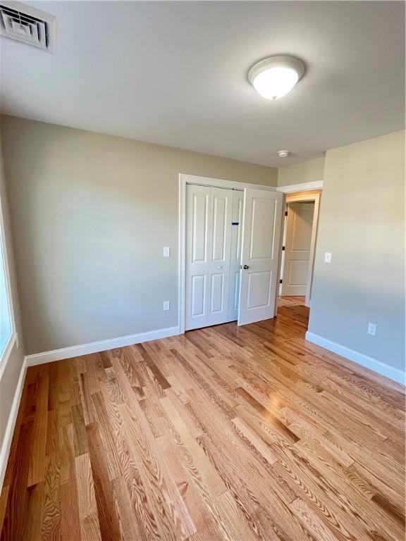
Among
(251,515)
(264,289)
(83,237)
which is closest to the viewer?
(251,515)

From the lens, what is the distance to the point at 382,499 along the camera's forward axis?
51.0 inches

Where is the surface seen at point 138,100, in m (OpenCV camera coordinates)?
(-0.49, -1.29, 1.79)

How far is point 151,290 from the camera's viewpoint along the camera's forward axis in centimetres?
301

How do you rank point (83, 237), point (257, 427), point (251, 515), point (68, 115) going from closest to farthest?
point (251, 515) → point (257, 427) → point (68, 115) → point (83, 237)

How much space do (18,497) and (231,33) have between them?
8.66 feet

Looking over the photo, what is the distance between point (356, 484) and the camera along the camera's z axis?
1.37 m

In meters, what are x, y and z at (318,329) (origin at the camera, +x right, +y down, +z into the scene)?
(1.51, 0.77, 3.06)

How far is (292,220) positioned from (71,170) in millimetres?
4190

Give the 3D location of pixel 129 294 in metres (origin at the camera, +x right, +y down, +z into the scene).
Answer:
(-0.90, 0.30, 2.87)

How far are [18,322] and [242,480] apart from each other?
7.43ft

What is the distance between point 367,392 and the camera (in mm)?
2174

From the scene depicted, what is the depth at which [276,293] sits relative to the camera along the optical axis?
3977mm

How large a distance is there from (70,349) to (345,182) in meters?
3.64

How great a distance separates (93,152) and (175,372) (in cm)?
244

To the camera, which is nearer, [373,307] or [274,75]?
[274,75]

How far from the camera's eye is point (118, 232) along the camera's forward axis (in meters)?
2.69

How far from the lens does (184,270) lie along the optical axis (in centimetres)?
316

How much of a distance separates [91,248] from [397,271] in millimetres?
3155

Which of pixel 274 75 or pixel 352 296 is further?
pixel 352 296

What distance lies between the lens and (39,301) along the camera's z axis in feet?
7.86

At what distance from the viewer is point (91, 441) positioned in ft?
5.27

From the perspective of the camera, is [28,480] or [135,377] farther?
[135,377]
